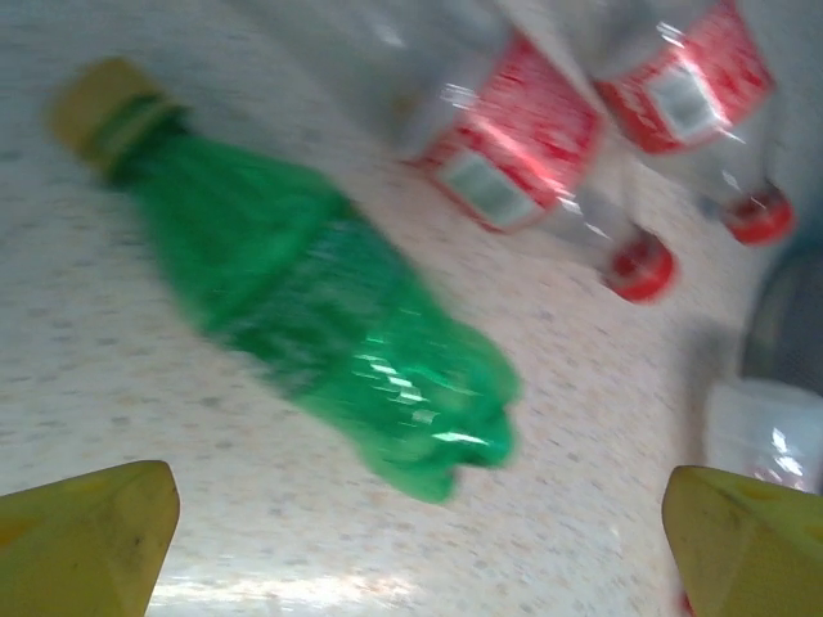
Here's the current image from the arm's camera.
[request] How far does the hand need to go straight ahead to be even with the green bottle?
[A] 5.1cm [B] 3.5cm [C] 7.4cm
[reply] [A] 5.1cm
[request] Before grasping the green bottle, does the gripper need to go left?
[A] No [B] Yes
[reply] [B] Yes
[request] To get the green bottle straight ahead of the gripper, up or down in its camera view?
[A] up [B] down
[reply] [A] up
